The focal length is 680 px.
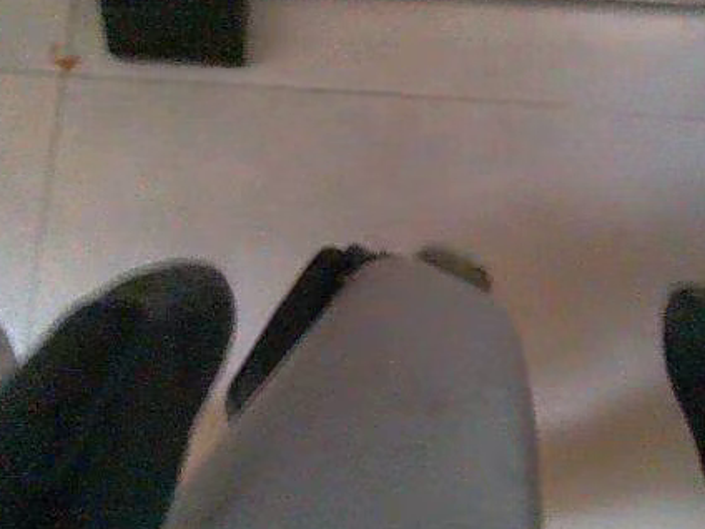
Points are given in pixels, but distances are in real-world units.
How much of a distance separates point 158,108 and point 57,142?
89mm

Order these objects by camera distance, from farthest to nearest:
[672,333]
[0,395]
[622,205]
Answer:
[622,205] > [672,333] > [0,395]

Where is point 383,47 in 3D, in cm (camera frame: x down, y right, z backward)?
(-17.6, 2.5, -54.1)

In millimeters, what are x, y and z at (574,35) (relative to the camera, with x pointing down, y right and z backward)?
(-185, 180, -529)

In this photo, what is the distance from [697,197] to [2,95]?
0.576m

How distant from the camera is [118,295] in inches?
3.23

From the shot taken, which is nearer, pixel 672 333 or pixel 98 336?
pixel 98 336

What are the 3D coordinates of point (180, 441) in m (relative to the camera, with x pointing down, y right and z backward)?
(0.022, -0.022, -0.088)

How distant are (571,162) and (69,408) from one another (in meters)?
0.521

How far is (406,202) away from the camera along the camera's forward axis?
54.4cm

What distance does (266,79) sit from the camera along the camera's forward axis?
0.550 meters

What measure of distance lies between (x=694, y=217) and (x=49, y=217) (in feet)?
1.730

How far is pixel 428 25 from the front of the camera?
53.8 cm

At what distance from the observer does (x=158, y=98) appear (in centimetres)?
55.9

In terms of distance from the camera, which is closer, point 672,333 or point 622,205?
point 672,333

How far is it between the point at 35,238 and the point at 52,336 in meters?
0.549

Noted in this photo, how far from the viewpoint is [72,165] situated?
1.865 ft

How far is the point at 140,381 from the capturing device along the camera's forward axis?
0.073m

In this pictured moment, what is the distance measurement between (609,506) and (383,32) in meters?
0.419

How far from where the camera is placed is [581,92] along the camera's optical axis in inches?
20.90

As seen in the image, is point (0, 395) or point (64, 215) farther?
point (64, 215)

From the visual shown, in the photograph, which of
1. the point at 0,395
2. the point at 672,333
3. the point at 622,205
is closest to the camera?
the point at 0,395

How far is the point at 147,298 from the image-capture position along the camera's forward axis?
81 mm
